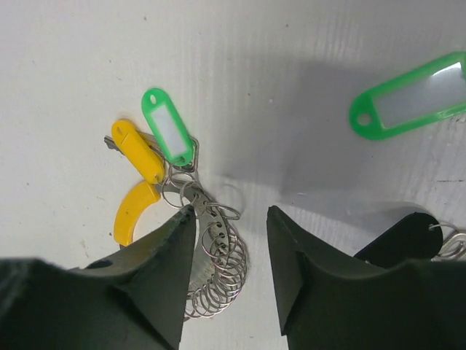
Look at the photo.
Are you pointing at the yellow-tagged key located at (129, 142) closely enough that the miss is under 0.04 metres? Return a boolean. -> false
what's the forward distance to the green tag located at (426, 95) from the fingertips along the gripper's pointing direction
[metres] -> 0.013
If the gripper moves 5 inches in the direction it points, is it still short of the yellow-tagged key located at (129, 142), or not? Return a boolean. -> false
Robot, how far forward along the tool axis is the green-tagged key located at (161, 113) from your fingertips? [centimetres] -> 5.3
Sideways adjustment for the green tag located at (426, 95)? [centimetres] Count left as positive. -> -7.6
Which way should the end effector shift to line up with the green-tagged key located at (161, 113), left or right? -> left
